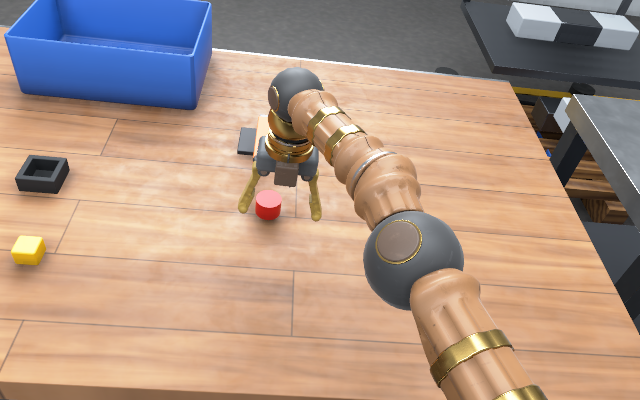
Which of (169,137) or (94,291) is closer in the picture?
(94,291)

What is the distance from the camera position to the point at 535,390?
0.39 metres

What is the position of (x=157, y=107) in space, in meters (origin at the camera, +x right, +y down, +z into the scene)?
(-0.344, -0.196, 1.117)

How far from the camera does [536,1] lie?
164.37 inches

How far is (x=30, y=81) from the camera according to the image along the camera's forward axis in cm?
106.8

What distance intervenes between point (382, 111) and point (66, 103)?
2.229 ft

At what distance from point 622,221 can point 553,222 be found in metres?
1.53

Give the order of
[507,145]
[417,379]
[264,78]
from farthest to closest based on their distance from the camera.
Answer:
[264,78] → [507,145] → [417,379]

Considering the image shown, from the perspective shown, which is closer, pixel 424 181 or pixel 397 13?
pixel 424 181

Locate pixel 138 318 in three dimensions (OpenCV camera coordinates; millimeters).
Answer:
(-257, 168, 747)

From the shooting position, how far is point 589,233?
5.852ft

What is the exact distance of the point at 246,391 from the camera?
0.69 meters

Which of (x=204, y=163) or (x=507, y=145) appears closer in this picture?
(x=204, y=163)

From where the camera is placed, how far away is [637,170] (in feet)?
4.25

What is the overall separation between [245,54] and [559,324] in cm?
93.8

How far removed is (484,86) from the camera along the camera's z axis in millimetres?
1361

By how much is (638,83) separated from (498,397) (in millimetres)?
2483

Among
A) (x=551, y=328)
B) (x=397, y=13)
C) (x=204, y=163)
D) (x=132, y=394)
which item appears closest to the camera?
(x=132, y=394)

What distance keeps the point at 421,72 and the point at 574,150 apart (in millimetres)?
574

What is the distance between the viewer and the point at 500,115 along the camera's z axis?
4.159 ft

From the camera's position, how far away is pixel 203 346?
72.8cm

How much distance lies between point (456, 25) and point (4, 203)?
3.41 m

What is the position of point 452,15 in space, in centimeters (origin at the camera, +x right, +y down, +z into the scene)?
(95.8, -133.4, 380.9)
